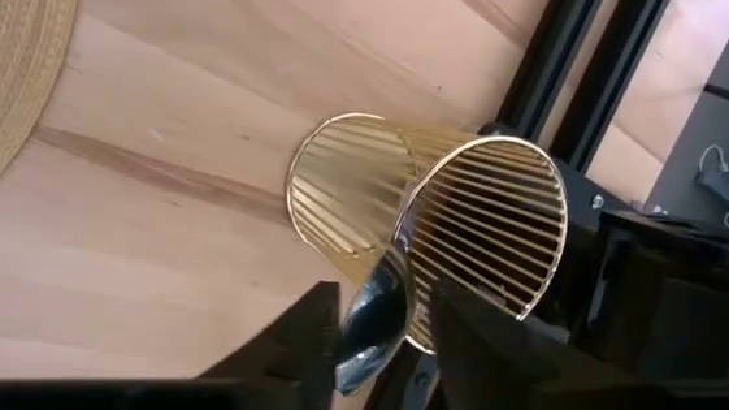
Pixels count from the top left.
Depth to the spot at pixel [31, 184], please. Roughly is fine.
17 cm
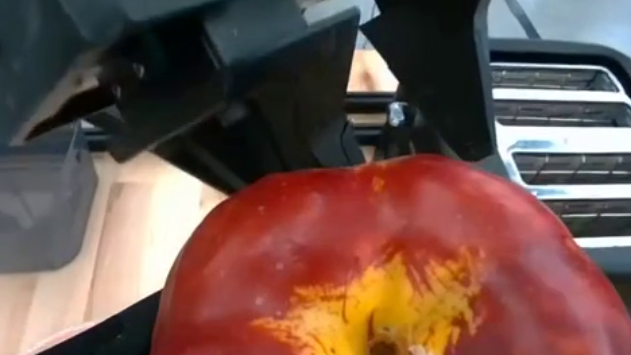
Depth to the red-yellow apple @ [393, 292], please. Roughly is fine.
6 cm
